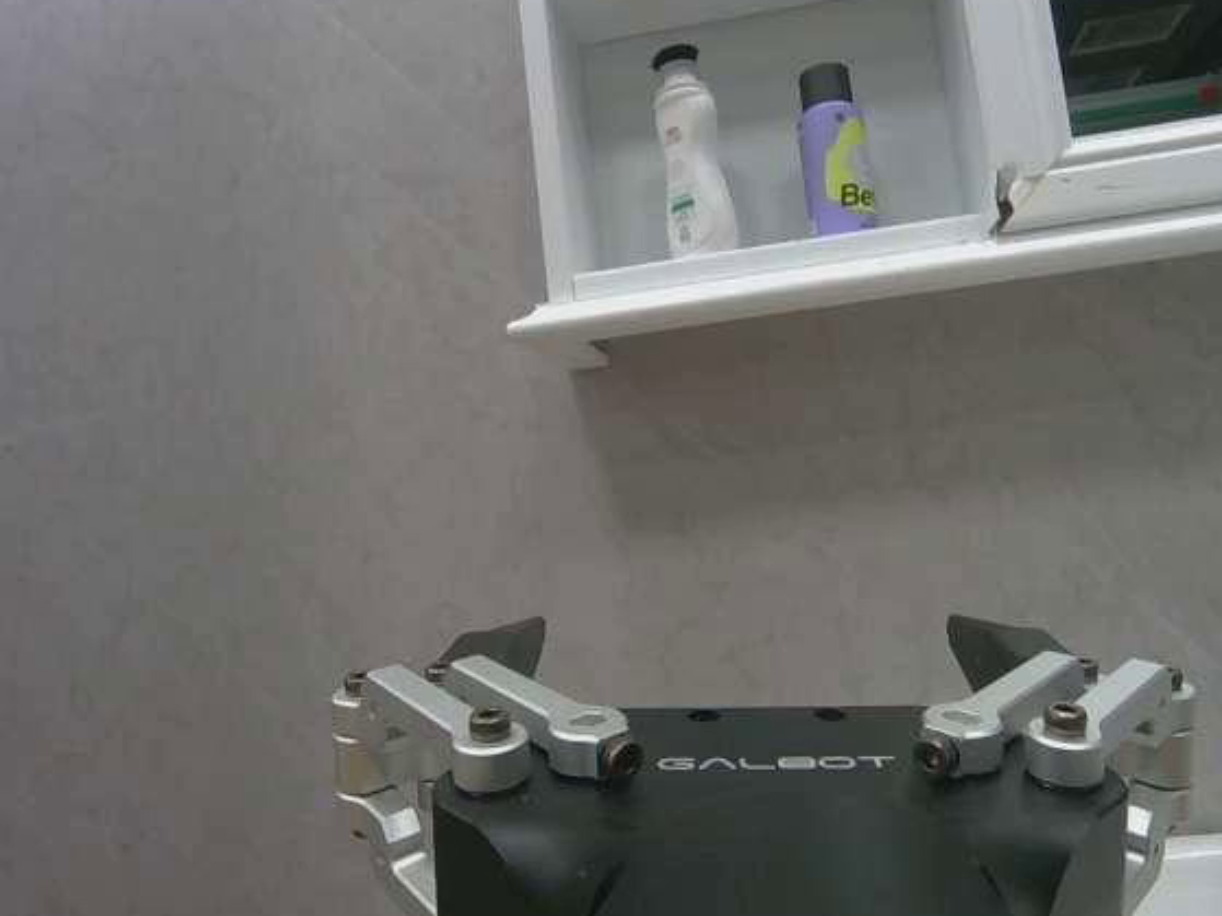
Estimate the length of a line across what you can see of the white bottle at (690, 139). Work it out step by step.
Actual size ≈ 13.6 cm
Edge pixels: (679, 44), (705, 252)
Apparent size = √((705 − 679)² + (252 − 44)²) = 210 px
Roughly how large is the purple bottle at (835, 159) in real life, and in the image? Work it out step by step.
Actual size ≈ 10.9 cm
Edge pixels: (822, 64), (846, 230)
Apparent size = √((846 − 822)² + (230 − 64)²) = 168 px
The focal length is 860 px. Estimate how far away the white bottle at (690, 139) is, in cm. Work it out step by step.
Depth = focal length × actual size ÷ apparent size = 860 × 13.6 ÷ 210 = 55.7 cm
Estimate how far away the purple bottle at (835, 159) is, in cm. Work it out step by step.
Depth = focal length × actual size ÷ apparent size = 860 × 10.9 ÷ 168 = 55.8 cm
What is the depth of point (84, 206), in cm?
68.4
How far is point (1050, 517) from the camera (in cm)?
57.6
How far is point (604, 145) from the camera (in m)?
0.627
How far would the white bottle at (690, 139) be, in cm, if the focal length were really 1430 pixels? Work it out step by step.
Depth = focal length × actual size ÷ apparent size = 1430 × 13.6 ÷ 210 = 92.6 cm
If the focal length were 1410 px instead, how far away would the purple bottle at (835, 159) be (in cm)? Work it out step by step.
Depth = focal length × actual size ÷ apparent size = 1410 × 10.9 ÷ 168 = 91.5 cm
